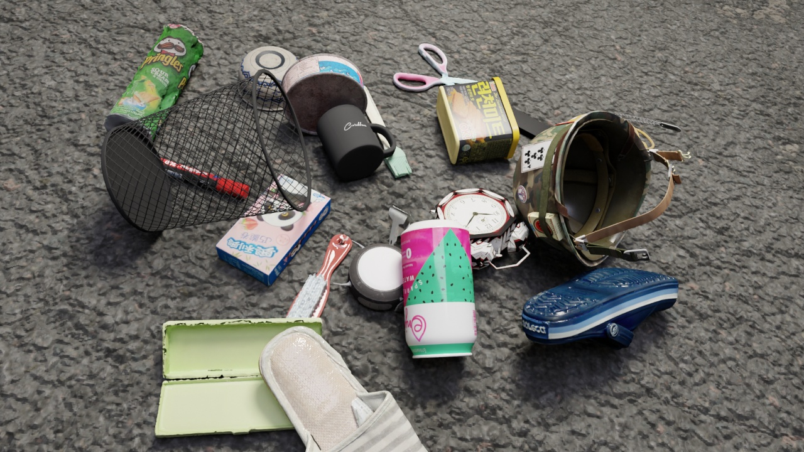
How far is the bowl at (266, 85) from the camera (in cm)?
96.1
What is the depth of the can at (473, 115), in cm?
93.9
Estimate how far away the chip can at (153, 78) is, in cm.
90.6
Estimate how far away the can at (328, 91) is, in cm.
89.6
